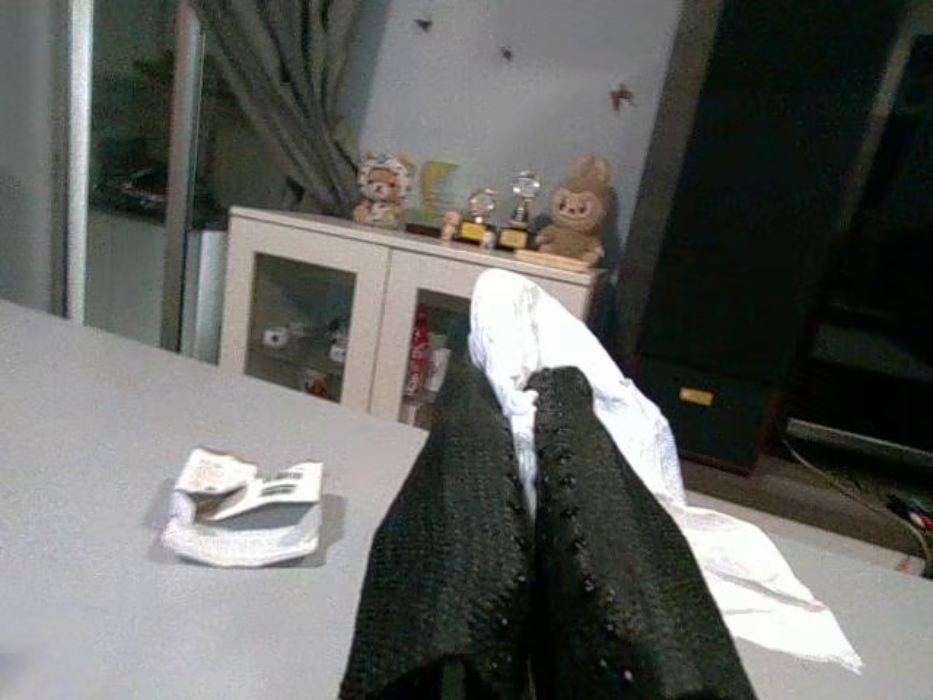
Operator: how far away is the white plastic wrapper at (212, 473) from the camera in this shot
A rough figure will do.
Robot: Around 16 inches.
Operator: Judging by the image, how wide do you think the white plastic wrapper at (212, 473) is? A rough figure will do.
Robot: 4 inches, roughly.
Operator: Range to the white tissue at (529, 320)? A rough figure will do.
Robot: The camera is 4 inches from the white tissue at (529, 320).
